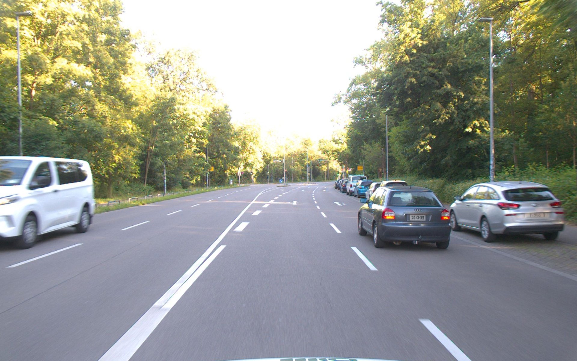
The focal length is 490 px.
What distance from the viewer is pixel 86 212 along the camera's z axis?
43.8 feet

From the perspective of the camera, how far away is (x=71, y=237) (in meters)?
12.2

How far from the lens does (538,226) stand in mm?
11566

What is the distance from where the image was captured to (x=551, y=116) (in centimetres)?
2727

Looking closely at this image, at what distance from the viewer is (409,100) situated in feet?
90.8

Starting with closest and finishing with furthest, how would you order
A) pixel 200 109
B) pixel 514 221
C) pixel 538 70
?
pixel 514 221 → pixel 538 70 → pixel 200 109

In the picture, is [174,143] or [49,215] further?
[174,143]

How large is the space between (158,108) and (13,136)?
86.8ft

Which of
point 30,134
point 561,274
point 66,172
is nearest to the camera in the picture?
point 561,274

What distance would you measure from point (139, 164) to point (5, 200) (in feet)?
112

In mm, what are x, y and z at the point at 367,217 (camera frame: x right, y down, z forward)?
(1929, 975, 12507)

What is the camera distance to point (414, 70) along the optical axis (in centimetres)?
2965

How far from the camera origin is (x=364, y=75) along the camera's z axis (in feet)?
205

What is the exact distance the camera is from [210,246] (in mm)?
10831

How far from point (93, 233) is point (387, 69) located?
22.7 meters

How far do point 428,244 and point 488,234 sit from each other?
11.0 ft

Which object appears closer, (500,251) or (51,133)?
(500,251)

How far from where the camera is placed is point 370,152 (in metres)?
62.4

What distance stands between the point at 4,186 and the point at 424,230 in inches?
365

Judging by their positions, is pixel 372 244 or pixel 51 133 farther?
pixel 51 133

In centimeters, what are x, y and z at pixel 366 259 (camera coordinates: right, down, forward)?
(142, 151, 941)

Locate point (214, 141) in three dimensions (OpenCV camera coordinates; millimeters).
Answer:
(-12812, -5556, 78633)

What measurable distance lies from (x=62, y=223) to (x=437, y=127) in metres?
24.4
